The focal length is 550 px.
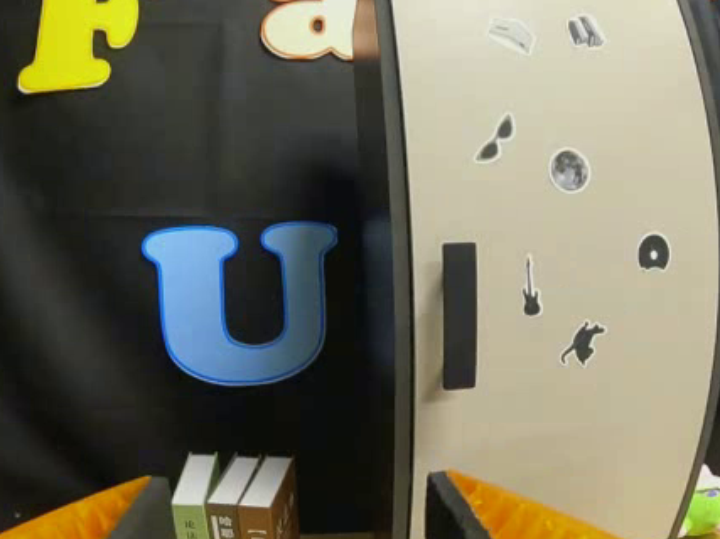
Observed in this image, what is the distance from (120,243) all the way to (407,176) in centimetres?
57.1

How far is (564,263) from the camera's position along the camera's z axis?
0.485 meters

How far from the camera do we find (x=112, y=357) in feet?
2.715

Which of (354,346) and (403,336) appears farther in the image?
(354,346)

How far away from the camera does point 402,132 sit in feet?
1.566

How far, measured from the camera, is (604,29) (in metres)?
0.476

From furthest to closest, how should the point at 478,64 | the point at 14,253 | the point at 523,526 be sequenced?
1. the point at 14,253
2. the point at 478,64
3. the point at 523,526

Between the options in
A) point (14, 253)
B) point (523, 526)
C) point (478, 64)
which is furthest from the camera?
point (14, 253)

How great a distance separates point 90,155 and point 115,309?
302mm

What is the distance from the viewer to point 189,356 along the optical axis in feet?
2.836

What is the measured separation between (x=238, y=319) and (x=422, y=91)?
56.5 cm

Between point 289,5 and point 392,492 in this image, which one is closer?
point 392,492

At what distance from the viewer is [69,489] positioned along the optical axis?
80.4 cm

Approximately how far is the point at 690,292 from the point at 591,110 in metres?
0.238

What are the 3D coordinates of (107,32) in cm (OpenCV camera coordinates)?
(-44.9, -48.3, 80.5)

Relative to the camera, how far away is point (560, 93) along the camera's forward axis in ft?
1.563

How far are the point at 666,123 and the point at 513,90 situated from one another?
18.0cm

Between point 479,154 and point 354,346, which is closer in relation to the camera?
point 479,154

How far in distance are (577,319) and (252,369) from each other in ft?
1.882

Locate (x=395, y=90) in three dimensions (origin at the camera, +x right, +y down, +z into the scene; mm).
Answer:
(36, -188, 475)

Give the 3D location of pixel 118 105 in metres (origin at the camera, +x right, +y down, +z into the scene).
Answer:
(-0.413, -0.320, 0.821)

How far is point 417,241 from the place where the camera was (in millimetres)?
479

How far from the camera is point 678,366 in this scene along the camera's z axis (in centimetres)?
49.9
